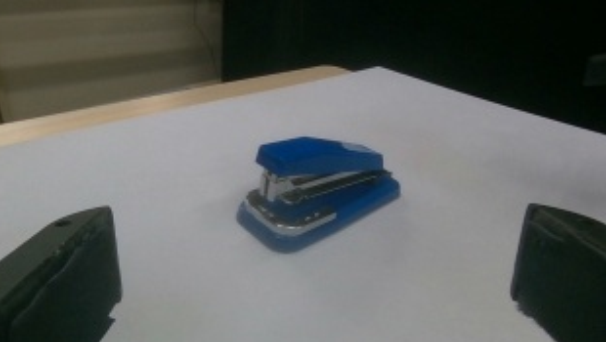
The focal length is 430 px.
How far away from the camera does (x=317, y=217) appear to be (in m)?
0.282

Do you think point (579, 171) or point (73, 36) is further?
point (73, 36)

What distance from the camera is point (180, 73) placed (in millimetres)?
1766

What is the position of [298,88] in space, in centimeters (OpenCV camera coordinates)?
(-0.7, -10.6, 56.2)

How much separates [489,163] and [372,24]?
0.729m

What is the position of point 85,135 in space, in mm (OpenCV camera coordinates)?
(-199, -32, 375)

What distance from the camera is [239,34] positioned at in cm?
148.2

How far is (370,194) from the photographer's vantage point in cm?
32.8

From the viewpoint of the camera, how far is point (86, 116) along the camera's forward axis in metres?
0.463

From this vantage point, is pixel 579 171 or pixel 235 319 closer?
pixel 235 319

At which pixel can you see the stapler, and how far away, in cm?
(317, 192), 29.2 cm

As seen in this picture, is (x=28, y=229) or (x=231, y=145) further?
(x=231, y=145)

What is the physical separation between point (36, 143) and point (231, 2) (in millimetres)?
1252

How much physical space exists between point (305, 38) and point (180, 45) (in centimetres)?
69.2

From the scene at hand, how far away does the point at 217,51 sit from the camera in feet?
6.187

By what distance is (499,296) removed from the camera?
26.3cm

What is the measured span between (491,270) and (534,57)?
2.193 feet

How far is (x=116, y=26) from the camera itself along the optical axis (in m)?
1.475
